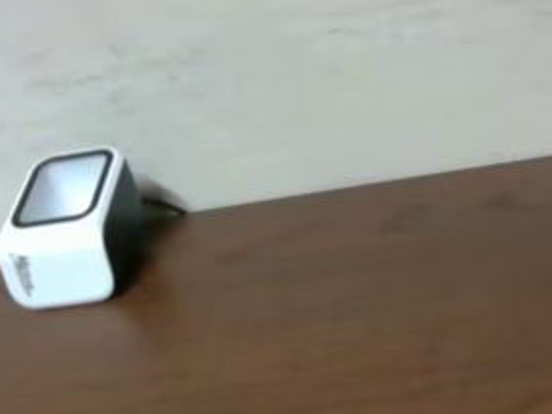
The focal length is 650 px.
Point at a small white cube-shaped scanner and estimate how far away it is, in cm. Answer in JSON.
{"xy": [69, 244], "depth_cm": 47.5}
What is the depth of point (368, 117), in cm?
57.7
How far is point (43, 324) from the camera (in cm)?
48.8
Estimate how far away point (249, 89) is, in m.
0.564
